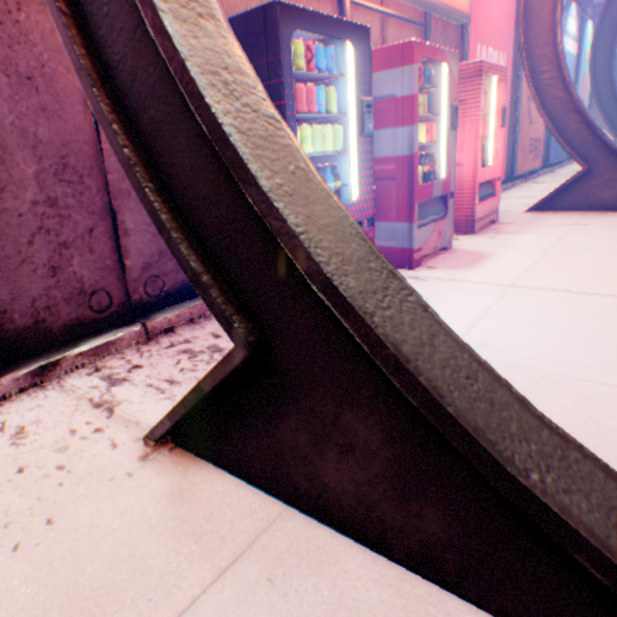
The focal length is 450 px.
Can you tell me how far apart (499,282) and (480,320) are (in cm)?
96

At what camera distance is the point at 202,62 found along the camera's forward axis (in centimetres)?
124

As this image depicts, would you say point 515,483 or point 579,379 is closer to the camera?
point 515,483

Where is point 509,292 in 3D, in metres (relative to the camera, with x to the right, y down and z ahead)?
(1.56, -0.13, 3.74)

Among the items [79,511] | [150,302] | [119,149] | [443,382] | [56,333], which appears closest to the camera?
[443,382]

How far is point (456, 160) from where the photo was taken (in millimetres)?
5821

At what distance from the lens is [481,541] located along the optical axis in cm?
119

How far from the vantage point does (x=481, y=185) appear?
622cm

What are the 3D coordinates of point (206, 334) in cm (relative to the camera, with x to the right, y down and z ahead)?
(-76, 19, 323)

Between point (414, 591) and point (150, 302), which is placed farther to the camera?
point (150, 302)

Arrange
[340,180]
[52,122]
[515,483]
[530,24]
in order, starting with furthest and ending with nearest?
[530,24], [340,180], [52,122], [515,483]

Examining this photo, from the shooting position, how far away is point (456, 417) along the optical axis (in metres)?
1.05

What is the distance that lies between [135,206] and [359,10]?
147 inches

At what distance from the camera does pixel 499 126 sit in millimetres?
6249

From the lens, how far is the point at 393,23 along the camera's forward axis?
18.7 feet

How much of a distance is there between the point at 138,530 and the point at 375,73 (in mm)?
4125

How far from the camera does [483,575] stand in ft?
4.02

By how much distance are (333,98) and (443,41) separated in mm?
4902

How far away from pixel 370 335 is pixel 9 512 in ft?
5.08

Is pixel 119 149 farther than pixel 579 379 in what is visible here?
No

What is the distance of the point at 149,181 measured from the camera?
147 centimetres

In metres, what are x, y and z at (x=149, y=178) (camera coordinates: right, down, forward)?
(-0.55, -0.45, 1.48)

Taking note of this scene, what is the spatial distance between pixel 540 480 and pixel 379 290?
55cm
